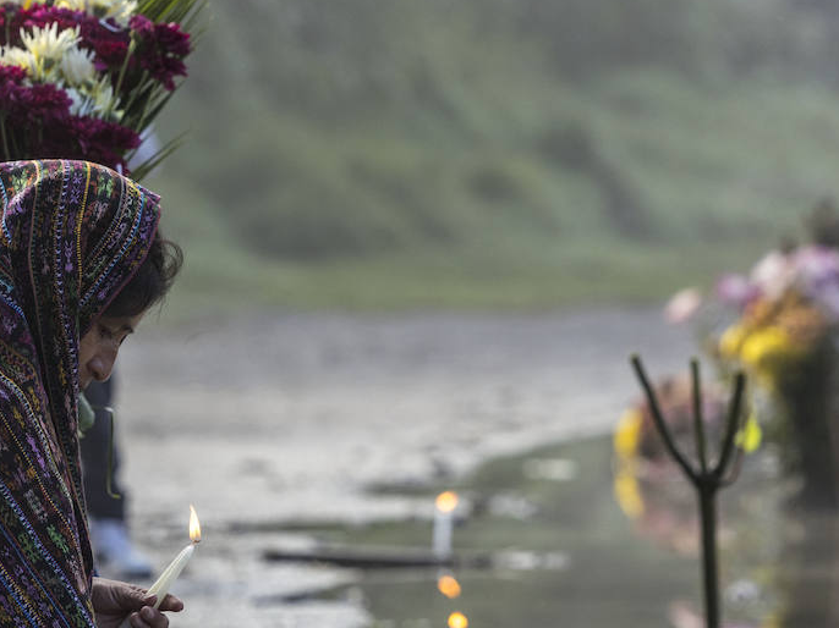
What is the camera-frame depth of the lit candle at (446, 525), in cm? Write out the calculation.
Opposite edges: (447, 491), (442, 560)
True size across the view ≈ 24.0 cm
Size in pixels = √((447 - 442)² + (560 - 491)²) = 69 px
Focal length ≈ 4330 px
Depth = focal length × true size / size in pixels = 4330 × 24.0 / 69 = 1506.1 cm
